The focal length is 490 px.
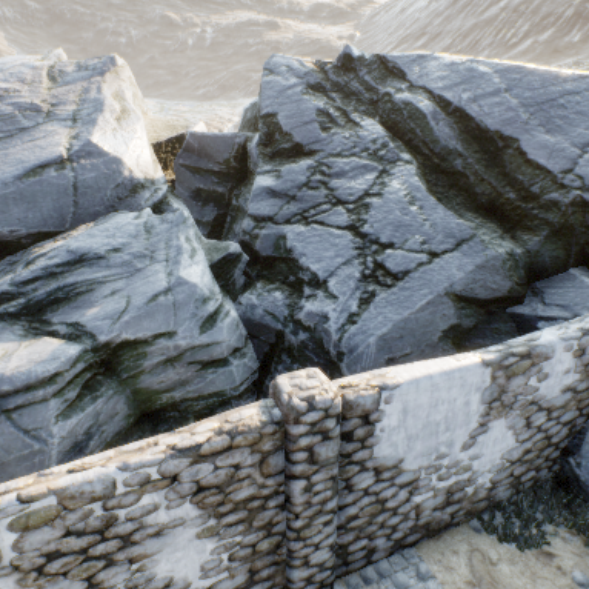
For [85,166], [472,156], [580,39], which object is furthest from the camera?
[580,39]

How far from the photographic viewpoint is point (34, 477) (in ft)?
17.5

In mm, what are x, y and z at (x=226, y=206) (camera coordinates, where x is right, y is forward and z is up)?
(-2350, 16827, 3115)

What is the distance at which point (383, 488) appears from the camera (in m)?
7.23

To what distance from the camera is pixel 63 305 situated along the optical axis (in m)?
9.99

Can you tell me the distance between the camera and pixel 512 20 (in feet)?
224

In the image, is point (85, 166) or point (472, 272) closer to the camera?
point (472, 272)

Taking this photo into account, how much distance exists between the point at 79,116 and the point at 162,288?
8.42 m

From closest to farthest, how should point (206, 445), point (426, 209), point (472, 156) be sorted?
point (206, 445)
point (426, 209)
point (472, 156)

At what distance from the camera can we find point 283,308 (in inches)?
414

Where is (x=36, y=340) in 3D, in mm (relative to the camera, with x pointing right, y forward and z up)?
(-4737, 9199, -788)

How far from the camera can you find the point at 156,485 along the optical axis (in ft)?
18.4

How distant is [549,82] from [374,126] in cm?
459

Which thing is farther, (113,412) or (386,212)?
(386,212)

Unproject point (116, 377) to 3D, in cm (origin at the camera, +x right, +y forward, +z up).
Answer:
(-324, 919, -144)

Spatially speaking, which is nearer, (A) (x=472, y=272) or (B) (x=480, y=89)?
(A) (x=472, y=272)

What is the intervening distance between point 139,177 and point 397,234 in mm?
7688

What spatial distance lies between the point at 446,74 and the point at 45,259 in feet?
37.3

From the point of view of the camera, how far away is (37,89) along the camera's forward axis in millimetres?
15853

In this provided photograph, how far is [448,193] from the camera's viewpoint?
1185 cm

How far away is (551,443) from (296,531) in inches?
187

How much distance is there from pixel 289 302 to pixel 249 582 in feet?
16.9

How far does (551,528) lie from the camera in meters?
8.33
